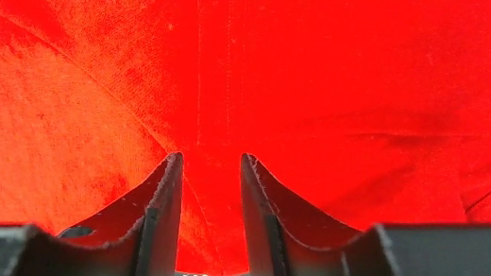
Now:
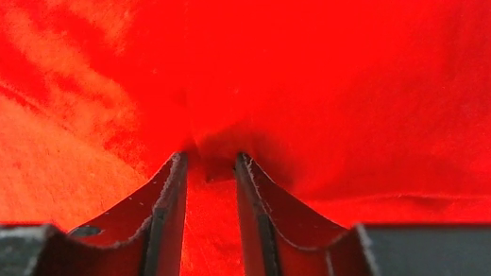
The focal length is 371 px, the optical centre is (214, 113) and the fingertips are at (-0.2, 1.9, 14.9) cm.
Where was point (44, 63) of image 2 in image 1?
[78, 20]
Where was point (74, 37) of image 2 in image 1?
out of view
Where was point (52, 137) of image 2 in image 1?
[74, 89]
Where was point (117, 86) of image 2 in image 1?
[137, 42]
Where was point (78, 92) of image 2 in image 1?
[104, 45]
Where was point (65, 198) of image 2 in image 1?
[80, 148]
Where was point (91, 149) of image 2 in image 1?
[107, 101]
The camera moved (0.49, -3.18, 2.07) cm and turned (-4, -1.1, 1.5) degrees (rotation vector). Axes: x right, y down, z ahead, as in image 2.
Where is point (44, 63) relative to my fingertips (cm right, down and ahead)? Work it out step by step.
In image 1: (78, 20)
Lens distortion: small
With the camera's turn undone = (78, 20) rotated by (4, 1.1, -1.5) degrees = (81, -4)
Shift in y = -4 - 63 = -67 px
Pixels from centre = -4 - 113 = -117 px
Depth = (focal length * move down - pixels from centre * move ahead) / shift = (371 * (-3.18) - (-117) * 2.07) / (-67) = (-1179.78 - (-242.19)) / (-67) = -937.59 / (-67) = 14.0 cm
Right of the camera = (x - centre x) * depth / focal length = (44 - 214) * 14.0 / 371 = -6.4 cm
Down from the camera = (y - centre y) * depth / focal length = (63 - 113) * 14.0 / 371 = -1.9 cm
Offset = (right, down, depth) - fingertips = (-6.4, -1.9, 14.0) - (-0.2, 1.9, 14.9) = (-6.2, -3.8, -0.9) cm
Is that point where the fingertips would close? no
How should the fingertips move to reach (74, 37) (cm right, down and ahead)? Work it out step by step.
In image 1: out of view, so can't triangulate
Estimated depth ~ 13.3 cm
Right of the camera = (x - centre x) * depth / focal length = (74 - 214) * 13.3 / 371 = -5.0 cm
Down from the camera = (y - centre y) * depth / focal length = (37 - 113) * 13.3 / 371 = -2.7 cm
Offset = (right, down, depth) - fingertips = (-5.0, -2.7, 13.3) - (-0.2, 1.9, 14.9) = (-4.8, -4.6, -1.6) cm
Is that point where the fingertips would close? no
